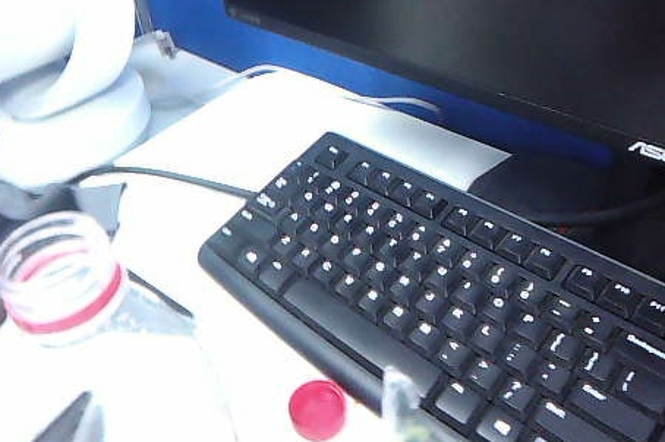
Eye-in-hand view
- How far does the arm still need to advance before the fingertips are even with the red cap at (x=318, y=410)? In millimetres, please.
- 176 millimetres more.
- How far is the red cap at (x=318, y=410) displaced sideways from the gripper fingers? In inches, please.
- 0.5 inches right or so.
